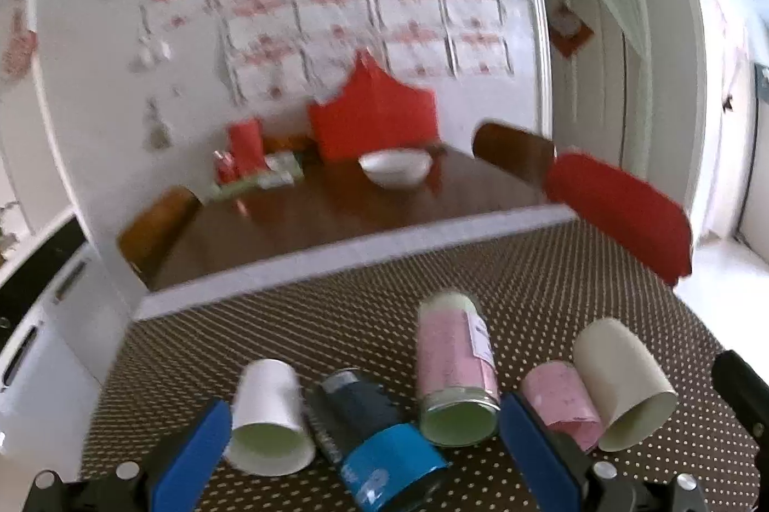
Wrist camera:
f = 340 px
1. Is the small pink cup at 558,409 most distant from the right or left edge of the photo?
left
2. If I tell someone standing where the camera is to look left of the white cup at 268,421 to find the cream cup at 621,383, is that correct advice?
no
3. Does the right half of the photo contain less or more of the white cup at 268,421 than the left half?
less
